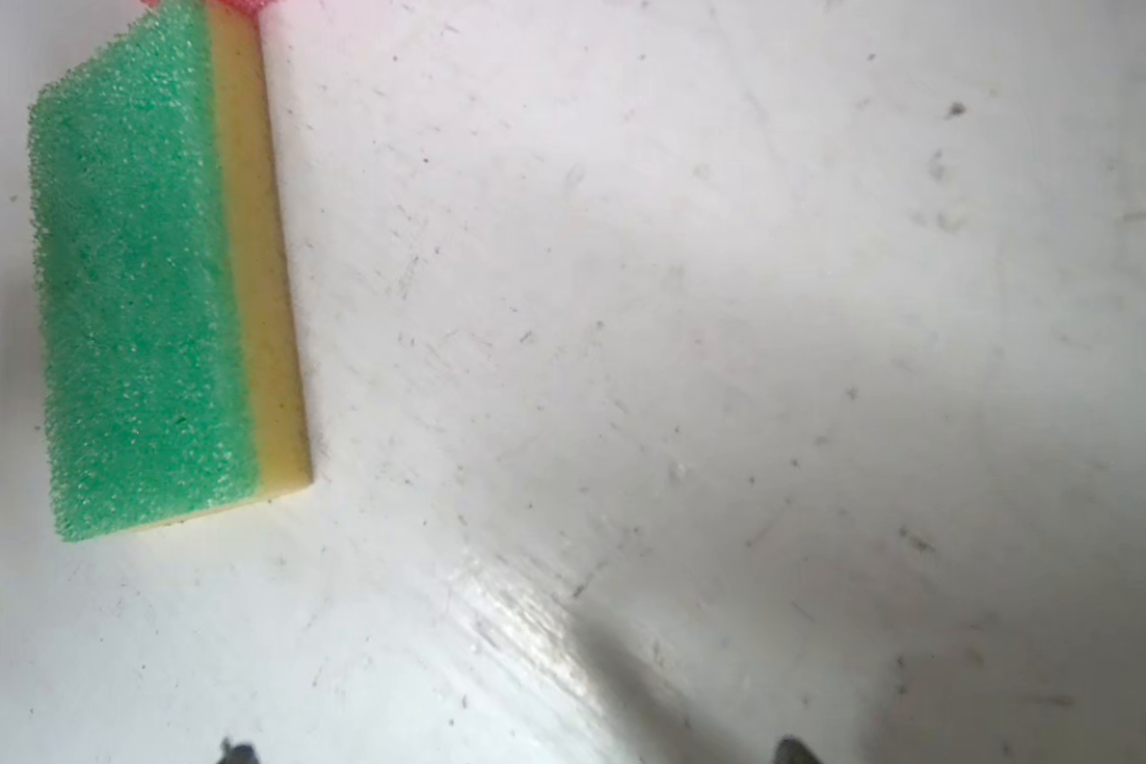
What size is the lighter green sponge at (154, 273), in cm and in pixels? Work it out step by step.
True size ≈ 11.4 cm
Edge pixels: (126, 32), (184, 515)
Size in pixels = √((184 - 126)² + (515 - 32)²) = 486 px
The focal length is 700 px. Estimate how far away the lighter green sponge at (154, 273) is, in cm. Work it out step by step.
Distance from the camera = focal length · true size / size in pixels = 700 · 11.4 / 486 = 16.4 cm
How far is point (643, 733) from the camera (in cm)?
12.3
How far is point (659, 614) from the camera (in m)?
0.124
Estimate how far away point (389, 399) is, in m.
0.154
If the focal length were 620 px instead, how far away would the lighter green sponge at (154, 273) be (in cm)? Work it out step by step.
Distance from the camera = focal length · true size / size in pixels = 620 · 11.4 / 486 = 14.5 cm
